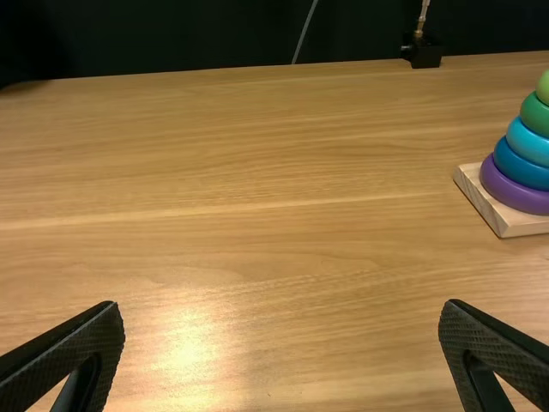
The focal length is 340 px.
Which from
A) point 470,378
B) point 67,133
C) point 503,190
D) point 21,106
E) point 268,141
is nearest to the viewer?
point 470,378

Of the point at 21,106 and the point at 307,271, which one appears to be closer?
the point at 307,271

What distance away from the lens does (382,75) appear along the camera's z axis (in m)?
0.528

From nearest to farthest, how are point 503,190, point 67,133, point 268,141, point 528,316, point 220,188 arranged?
point 528,316
point 503,190
point 220,188
point 268,141
point 67,133

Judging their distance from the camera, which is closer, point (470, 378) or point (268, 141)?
point (470, 378)

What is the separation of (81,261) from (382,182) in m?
0.279

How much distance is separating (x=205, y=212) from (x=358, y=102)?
0.277 meters

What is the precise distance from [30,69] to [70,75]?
60mm

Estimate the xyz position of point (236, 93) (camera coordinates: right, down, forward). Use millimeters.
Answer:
(-61, -164, 495)

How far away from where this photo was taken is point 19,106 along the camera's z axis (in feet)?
1.597

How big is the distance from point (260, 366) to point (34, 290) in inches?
7.16

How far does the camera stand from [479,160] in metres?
0.354

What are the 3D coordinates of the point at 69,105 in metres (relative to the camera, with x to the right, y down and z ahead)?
(-0.302, -0.145, 0.484)

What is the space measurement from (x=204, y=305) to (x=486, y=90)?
490 mm

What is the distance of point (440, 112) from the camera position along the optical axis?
1.434 ft

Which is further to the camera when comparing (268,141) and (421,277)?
(268,141)

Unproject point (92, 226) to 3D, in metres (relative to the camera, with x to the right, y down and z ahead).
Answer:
(-0.167, 0.020, 0.300)

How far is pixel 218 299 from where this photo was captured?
24.1 centimetres

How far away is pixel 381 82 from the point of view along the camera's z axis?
1.669 ft

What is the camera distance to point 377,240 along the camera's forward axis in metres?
0.277

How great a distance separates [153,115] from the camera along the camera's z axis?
0.452 m

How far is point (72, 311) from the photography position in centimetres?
23.8

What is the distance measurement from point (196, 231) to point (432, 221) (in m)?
0.207
